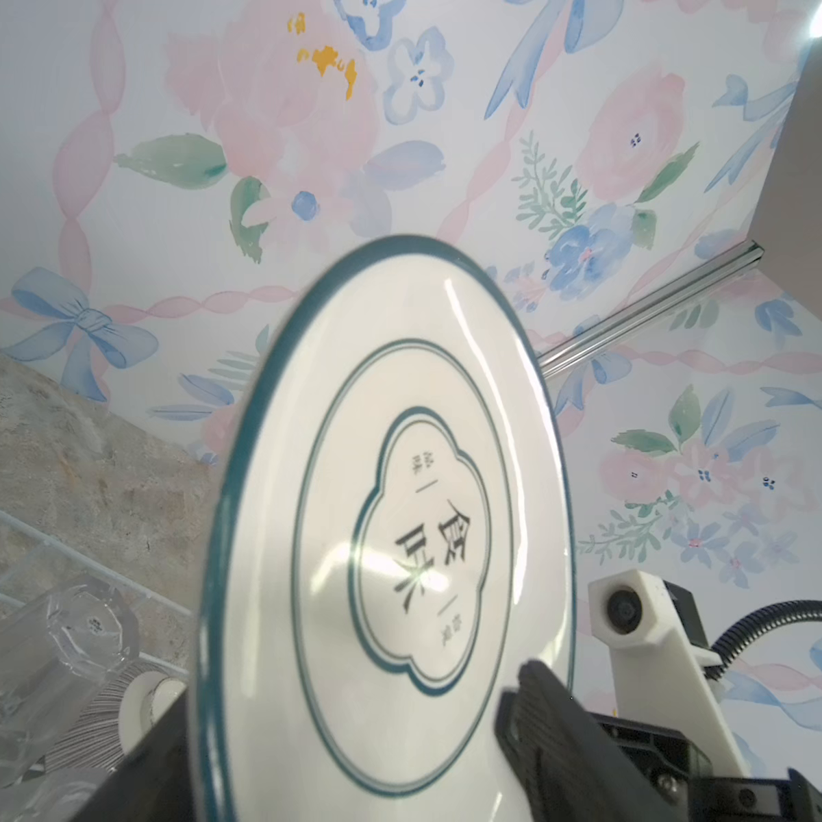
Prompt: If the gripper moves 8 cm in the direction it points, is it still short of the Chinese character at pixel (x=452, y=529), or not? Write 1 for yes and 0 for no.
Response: 0

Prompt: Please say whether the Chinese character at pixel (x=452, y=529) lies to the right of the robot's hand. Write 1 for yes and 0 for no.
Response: 1

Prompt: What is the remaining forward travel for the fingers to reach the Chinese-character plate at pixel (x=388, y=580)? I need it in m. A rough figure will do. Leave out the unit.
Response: 0.03

